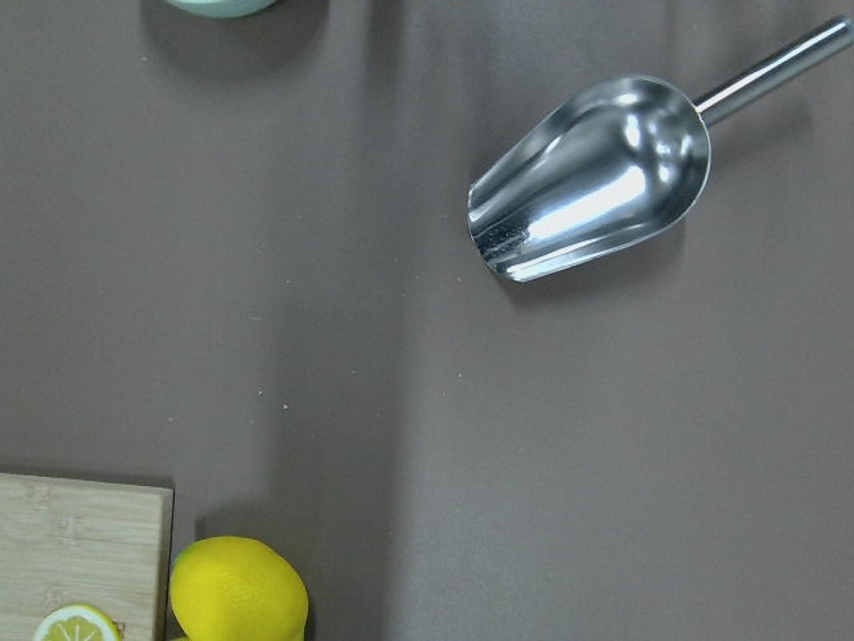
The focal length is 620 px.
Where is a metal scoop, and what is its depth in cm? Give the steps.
Pixel: (611, 167)
Opposite edges: (635, 76), (696, 198)
Apparent size = sqrt((696 - 635)**2 + (198 - 76)**2) = 136 px
Actual size ~ 8.2 cm
Distance from the camera = focal length * actual size / apparent size = 620 * 8.2 / 136 = 37.4 cm
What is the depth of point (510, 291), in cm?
40.8
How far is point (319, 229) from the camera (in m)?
0.421
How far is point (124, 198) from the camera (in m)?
0.433
